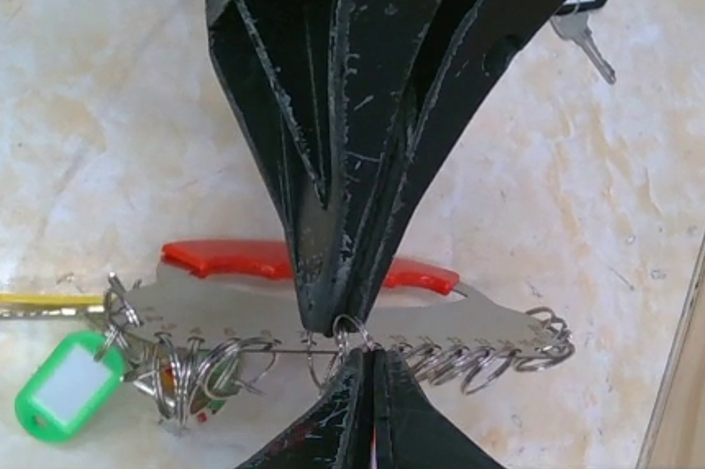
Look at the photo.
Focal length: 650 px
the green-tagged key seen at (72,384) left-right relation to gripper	left
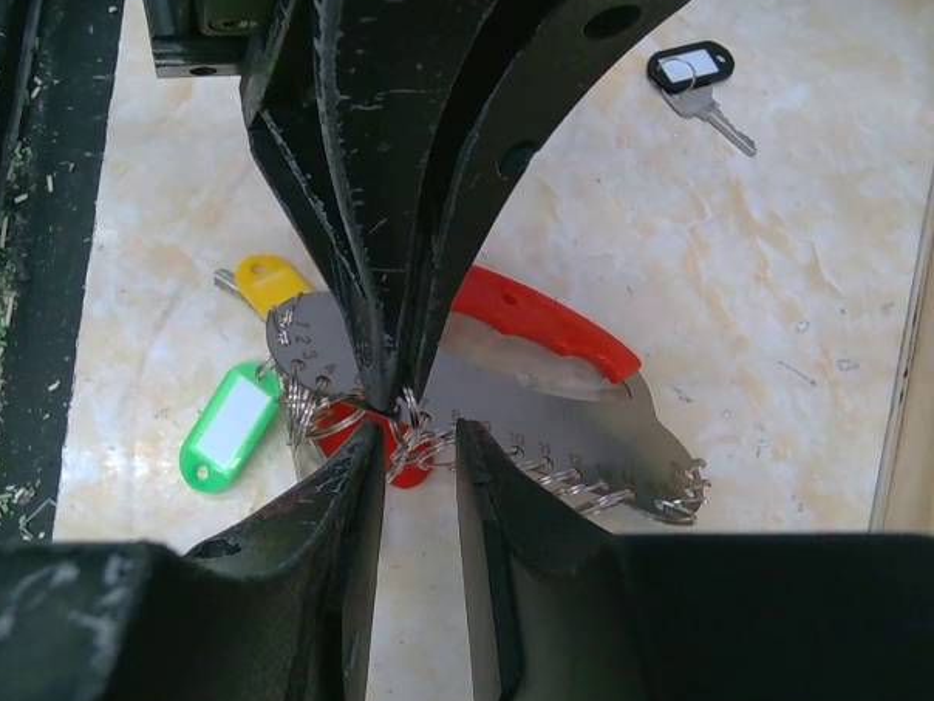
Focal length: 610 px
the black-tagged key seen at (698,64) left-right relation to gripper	right
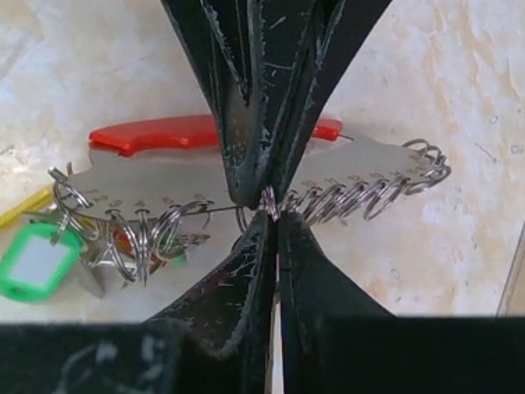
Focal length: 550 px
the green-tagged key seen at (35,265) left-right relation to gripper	left
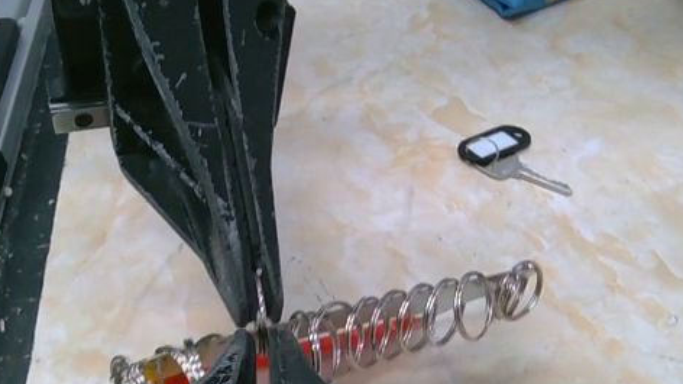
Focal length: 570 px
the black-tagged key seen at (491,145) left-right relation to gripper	right
